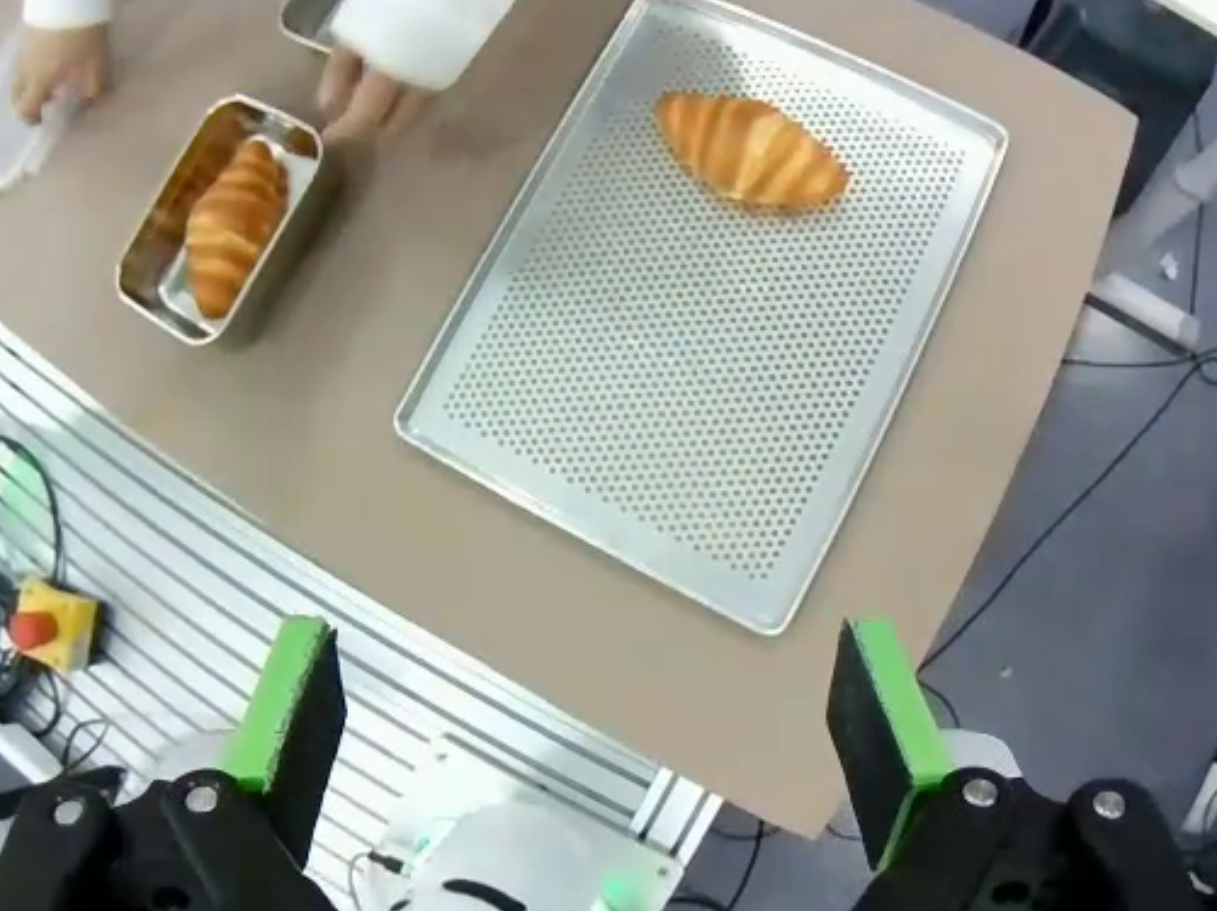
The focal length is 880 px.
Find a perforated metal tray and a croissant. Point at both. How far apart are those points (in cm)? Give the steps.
Perforated metal tray: pixel (669, 368), depth ≈ 60.6 cm
Croissant: pixel (756, 156), depth ≈ 58.0 cm
Offset across the image ≈ 15.5 cm
Depth offset = 60.6 - 58.0 = 2.6 cm
Total distance = sqrt(offset across the image^2 + depth offset^2) = sqrt(15.5^2 + 2.6^2) = 15.7 cm
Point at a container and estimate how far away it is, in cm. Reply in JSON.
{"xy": [151, 273], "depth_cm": 65.6}
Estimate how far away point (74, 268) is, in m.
0.70
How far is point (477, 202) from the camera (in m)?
0.65
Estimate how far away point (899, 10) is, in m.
0.63
